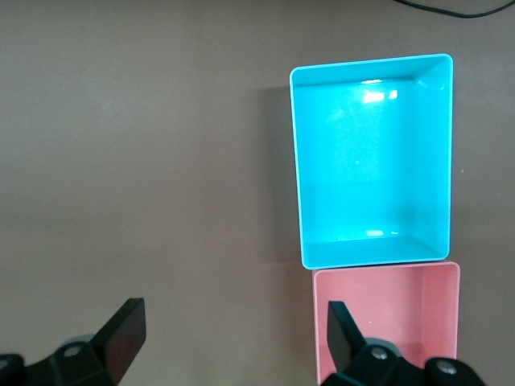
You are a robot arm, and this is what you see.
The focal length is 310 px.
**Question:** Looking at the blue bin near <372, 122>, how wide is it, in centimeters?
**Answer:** 25.1cm.

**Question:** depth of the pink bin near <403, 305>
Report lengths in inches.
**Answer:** 24.6in.

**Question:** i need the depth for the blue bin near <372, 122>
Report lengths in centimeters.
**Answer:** 56.9cm.

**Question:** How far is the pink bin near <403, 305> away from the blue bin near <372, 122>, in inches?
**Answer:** 14.6in.

